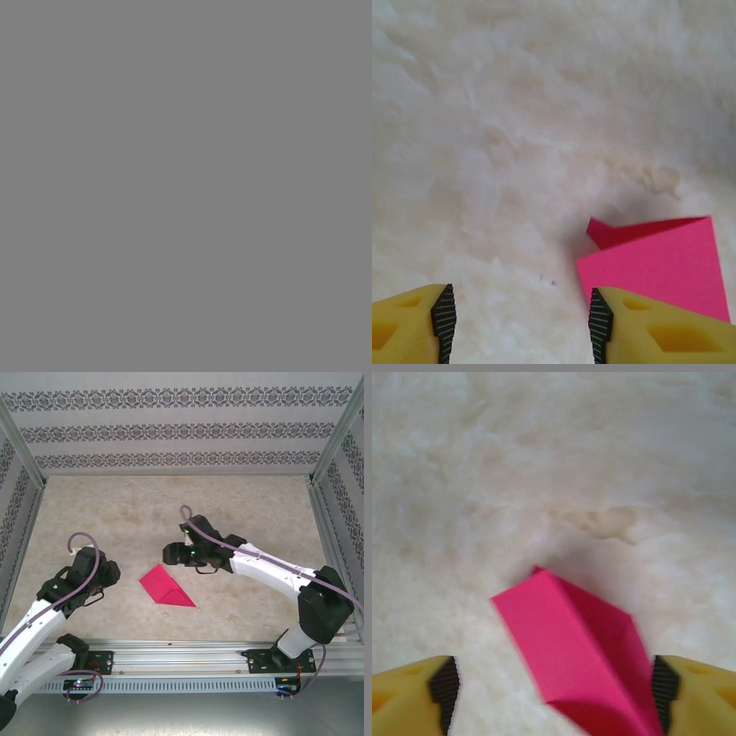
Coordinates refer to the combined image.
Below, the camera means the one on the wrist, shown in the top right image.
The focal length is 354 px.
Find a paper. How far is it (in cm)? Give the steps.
Position in the image: (661, 260)
Edges: (576, 271), (721, 269)
Apparent span = sqrt((721 - 576)**2 + (271 - 269)**2) = 145 px
Real span ~ 9.4 cm
Distance = focal length * real span / apparent span = 354 * 9.4 / 145 = 22.9 cm
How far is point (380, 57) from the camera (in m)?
0.23
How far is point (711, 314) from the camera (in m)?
0.23
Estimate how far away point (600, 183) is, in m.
0.27
